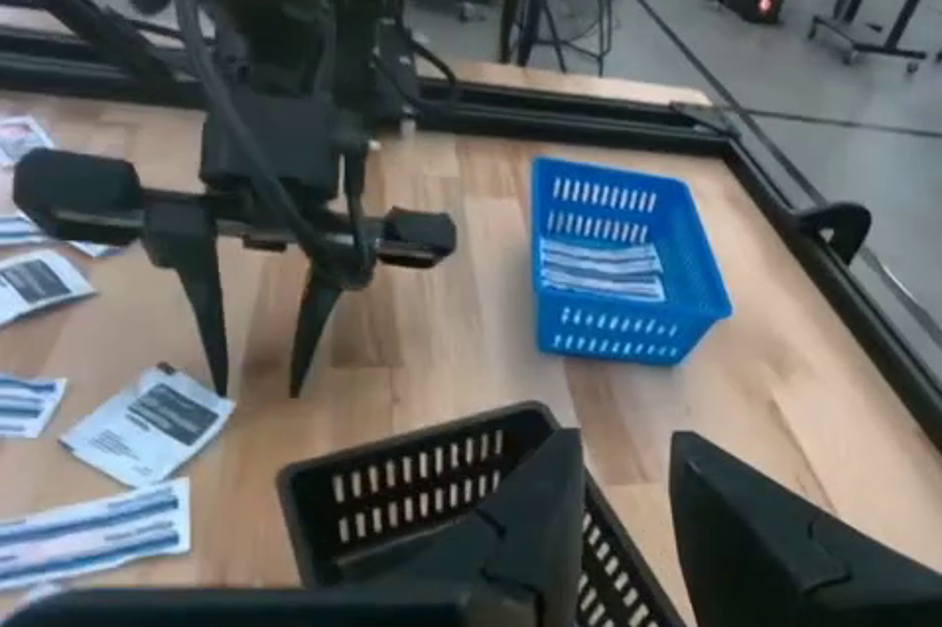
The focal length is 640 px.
Prompt: Camera frame question: should the TCP go up or down to point at the blue-striped strip seen at (46, 531)?
Response: down

Prompt: How far does the hand need to go straight ahead to be even with the black basket seen at (375, 493), in inches?
Response: 4.8 in

Prompt: If the hand keeps moving straight where it points, how far until the fingertips are level with the bright blue basket seen at (602, 206), in inches?
Response: 14.9 in

Prompt: wrist cam: the black basket seen at (375, 493) above or below the jaws' center line, how far
In inches, please.
Response: down: 3.5 in

Prompt: If the jaws kept going straight ahead, would they pass within 0.3 in of the bright blue basket seen at (602, 206)? Answer yes or no.
Response: no

Prompt: how far sideways is the blue-striped strip seen at (46, 531) from the tool tip
In inches, please.
Response: left: 8.7 in

Prompt: How much left-right adjustment before the fingers are lined up with the black basket seen at (375, 493), in inches?
Response: left: 3.5 in

